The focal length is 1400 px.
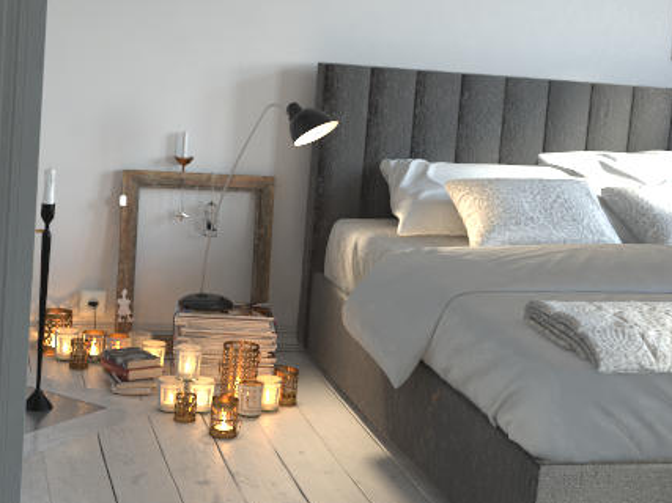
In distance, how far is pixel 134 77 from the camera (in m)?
4.78

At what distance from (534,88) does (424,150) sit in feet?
1.52

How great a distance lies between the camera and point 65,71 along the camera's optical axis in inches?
186

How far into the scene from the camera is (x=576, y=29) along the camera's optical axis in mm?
5149

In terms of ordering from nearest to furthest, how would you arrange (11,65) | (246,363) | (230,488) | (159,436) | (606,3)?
(11,65) → (230,488) → (159,436) → (246,363) → (606,3)

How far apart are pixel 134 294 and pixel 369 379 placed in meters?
1.11

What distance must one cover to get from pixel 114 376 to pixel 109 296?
0.54m

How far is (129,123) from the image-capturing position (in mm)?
4804

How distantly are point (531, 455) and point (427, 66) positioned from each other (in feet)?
7.51

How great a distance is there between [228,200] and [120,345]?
0.66 meters

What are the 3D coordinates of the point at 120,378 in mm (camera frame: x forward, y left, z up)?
(4409, 670, -393)

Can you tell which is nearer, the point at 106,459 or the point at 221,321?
the point at 106,459

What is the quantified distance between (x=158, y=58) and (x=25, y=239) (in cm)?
379

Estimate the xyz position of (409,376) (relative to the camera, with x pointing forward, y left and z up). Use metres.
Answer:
(3.83, -0.20, -0.34)

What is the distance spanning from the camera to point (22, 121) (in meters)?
1.06

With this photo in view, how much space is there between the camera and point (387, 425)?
3994 mm

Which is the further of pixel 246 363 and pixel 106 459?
pixel 246 363

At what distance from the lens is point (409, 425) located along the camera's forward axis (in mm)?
3818

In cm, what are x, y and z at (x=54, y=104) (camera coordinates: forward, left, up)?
(473, 95, 50)

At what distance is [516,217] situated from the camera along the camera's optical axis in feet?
14.1

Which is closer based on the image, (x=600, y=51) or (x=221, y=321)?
(x=221, y=321)

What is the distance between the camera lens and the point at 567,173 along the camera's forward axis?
4827 mm

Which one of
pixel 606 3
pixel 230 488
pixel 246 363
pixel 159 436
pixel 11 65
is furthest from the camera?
pixel 606 3
